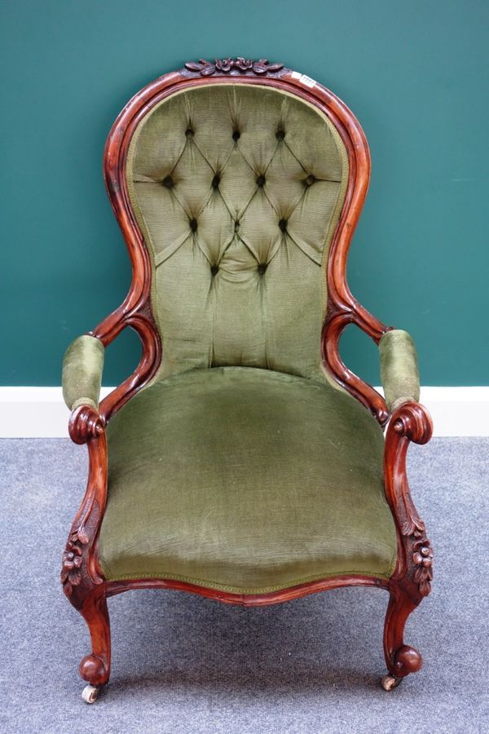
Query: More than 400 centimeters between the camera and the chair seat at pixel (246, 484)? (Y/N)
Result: N
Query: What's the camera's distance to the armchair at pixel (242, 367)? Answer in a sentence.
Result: It's about 237 centimeters away.
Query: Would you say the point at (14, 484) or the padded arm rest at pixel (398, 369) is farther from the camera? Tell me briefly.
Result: The point at (14, 484), I'd say.
